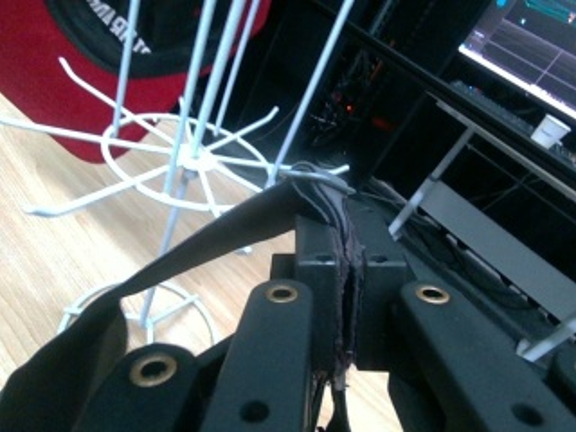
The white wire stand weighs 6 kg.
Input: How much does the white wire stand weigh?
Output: The white wire stand weighs 6 kg.
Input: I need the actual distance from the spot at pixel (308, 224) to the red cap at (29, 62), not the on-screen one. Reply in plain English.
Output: Best guess: 0.325 meters.
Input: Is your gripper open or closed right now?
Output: It is closed on something thin.
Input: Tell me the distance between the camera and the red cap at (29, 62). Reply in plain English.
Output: The camera is 0.314 meters from the red cap at (29, 62).
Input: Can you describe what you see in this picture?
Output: My dark gripper is in the foreground with a dark, fabric-like item, in front of a white wire stand on a light wood floor, with a red and black item at the upper left and a desk with a screen and a white cup at the right.
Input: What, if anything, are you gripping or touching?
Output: I am gripping a thin, dark, fabric-like item.
